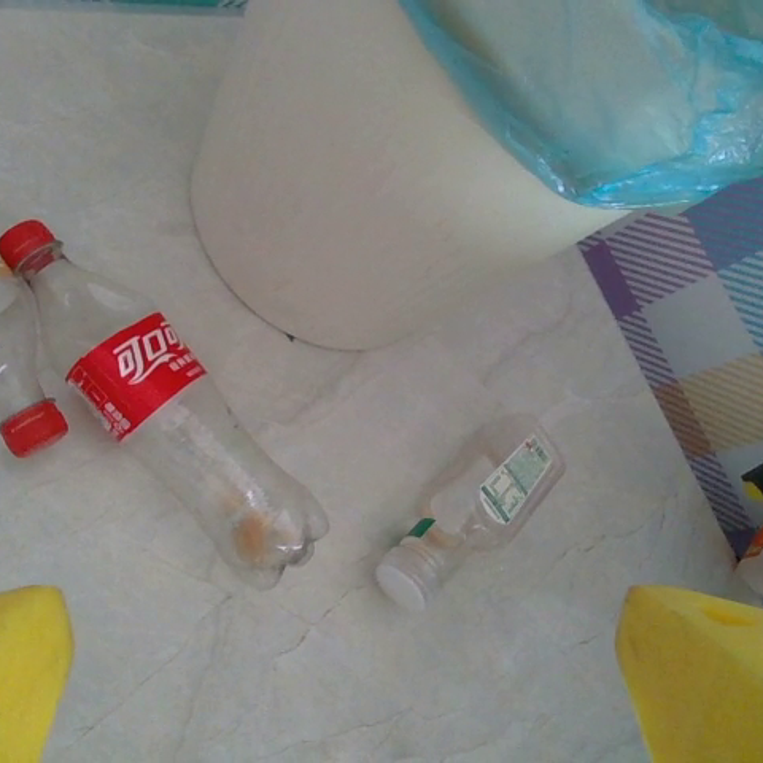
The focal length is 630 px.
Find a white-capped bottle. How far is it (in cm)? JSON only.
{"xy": [504, 469], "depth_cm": 42.6}
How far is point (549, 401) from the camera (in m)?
0.555
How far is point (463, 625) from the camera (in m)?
0.440
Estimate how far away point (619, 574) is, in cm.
52.8
